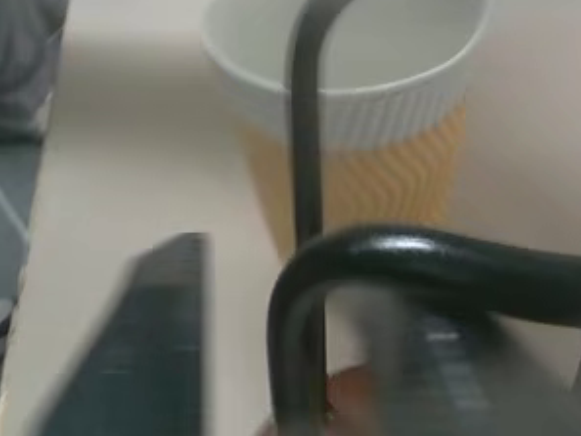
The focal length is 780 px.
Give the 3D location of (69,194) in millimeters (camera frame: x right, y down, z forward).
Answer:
(-86, -9, 293)

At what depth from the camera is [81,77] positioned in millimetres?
351

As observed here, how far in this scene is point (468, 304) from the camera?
72mm

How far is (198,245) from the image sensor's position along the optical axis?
8.5 cm

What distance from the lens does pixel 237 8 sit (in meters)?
0.206

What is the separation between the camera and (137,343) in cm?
7.0

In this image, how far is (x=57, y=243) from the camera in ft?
0.906

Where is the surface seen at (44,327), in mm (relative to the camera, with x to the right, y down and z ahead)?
(-82, 36, 250)

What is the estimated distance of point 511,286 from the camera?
0.230 feet

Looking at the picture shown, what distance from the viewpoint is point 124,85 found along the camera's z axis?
34.2 cm

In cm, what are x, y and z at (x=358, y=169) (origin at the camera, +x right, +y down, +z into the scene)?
(1.6, -1.2, 19.4)

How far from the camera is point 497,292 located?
7.1 cm
